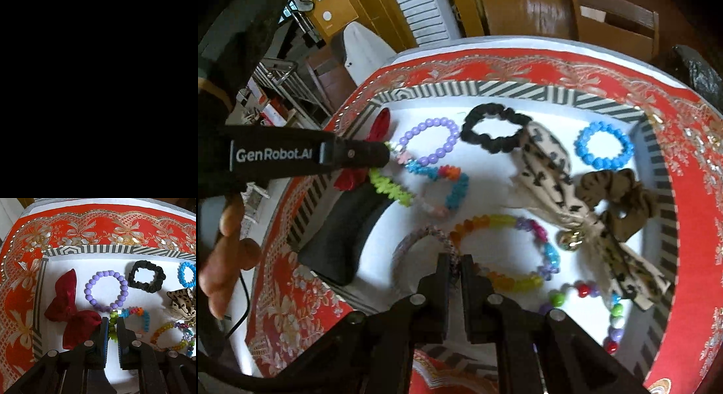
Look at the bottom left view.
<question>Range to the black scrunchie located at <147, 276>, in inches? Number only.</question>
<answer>7.6</answer>
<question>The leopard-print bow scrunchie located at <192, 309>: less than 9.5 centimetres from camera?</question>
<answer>No</answer>
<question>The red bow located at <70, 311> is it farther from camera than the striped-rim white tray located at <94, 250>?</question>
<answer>No</answer>
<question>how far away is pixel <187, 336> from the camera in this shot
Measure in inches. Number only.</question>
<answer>6.3</answer>
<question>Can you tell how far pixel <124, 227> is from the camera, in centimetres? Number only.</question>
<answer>23.6</answer>
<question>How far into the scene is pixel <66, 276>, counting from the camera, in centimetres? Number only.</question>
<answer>17.2</answer>
